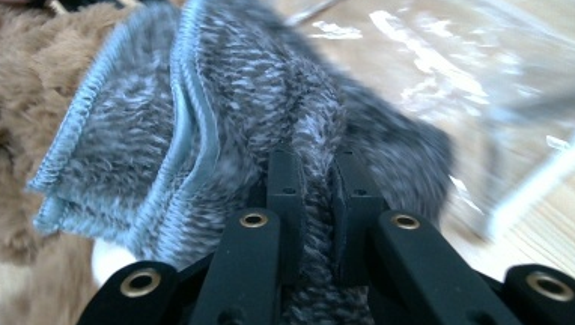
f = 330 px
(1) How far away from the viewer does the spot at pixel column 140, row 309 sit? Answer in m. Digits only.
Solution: 0.052
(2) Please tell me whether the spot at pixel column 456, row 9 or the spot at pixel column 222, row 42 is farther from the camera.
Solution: spot at pixel column 456, row 9
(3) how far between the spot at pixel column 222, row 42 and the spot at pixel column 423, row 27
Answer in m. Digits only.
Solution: 0.252
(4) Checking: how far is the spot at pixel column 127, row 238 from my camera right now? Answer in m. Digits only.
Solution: 0.119
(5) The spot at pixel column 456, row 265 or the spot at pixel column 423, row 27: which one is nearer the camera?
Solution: spot at pixel column 456, row 265
